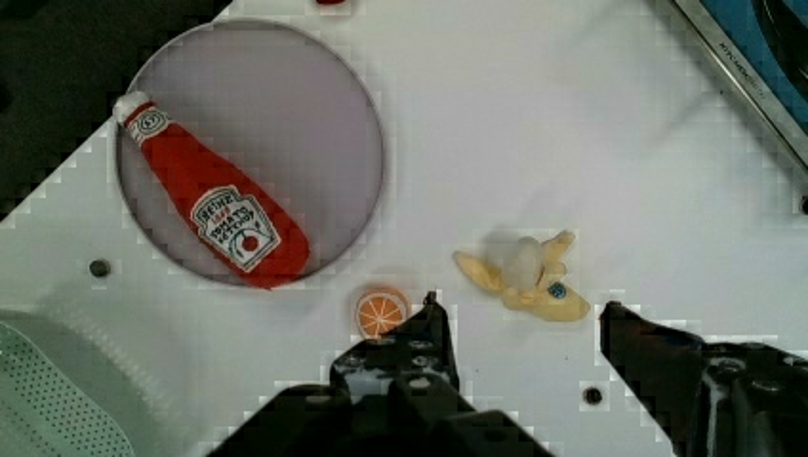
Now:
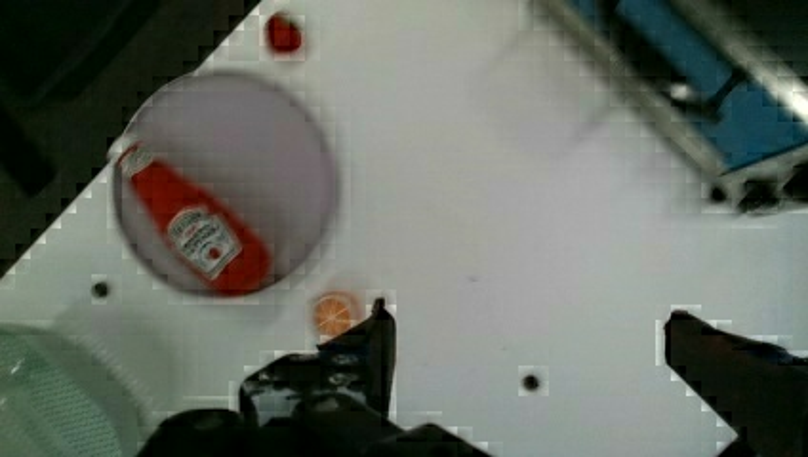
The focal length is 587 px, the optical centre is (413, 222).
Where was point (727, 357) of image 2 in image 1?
on the gripper
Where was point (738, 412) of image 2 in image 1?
on the gripper
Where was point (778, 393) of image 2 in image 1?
on the gripper
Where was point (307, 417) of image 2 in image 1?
on the gripper
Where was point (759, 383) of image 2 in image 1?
on the gripper
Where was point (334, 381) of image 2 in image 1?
on the gripper
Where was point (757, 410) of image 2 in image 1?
on the gripper
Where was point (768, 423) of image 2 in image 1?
on the gripper
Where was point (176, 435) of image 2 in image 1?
on the gripper
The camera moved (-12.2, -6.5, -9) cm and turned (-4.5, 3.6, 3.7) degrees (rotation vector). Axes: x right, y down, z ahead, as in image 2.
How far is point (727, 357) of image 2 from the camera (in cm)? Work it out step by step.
In image 1: it moves with the camera, so can't triangulate
Depth by eye ≈ 14.1 cm
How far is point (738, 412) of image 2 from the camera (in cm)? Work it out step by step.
In image 1: it moves with the camera, so can't triangulate
Depth by eye ≈ 13.6 cm
